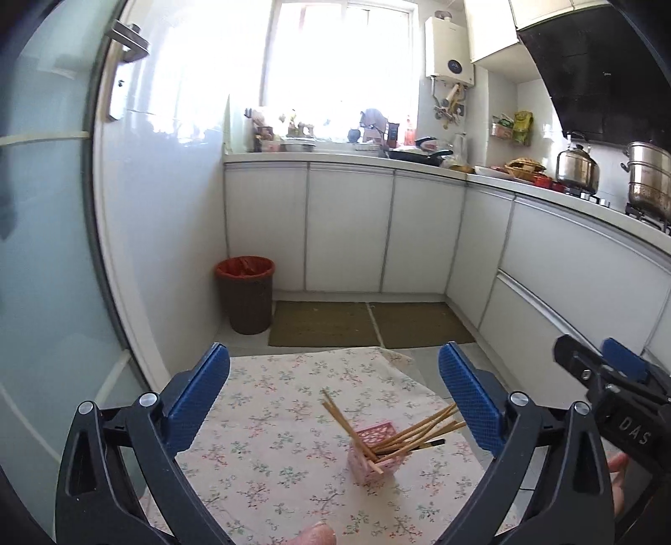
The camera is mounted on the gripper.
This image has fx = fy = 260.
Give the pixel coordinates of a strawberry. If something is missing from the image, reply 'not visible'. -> not visible
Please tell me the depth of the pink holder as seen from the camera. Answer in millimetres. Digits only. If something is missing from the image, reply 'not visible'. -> 329
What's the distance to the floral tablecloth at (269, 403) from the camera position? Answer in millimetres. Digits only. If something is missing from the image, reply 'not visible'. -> 503
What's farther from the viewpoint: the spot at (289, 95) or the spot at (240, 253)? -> spot at (289, 95)
